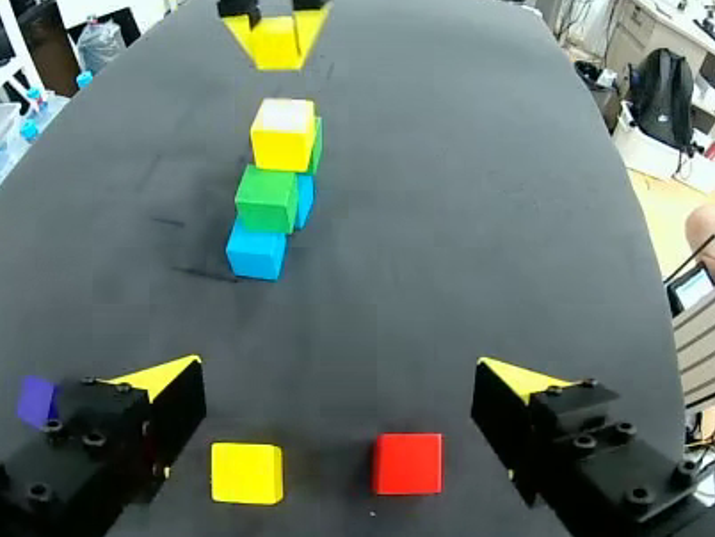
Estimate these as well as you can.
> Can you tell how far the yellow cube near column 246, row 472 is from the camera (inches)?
about 6.0 in
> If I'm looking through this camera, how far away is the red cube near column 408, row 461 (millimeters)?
about 160 mm
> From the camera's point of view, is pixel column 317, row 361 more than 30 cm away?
no
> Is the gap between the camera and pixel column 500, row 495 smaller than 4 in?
no
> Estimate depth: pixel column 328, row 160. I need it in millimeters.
about 298 mm
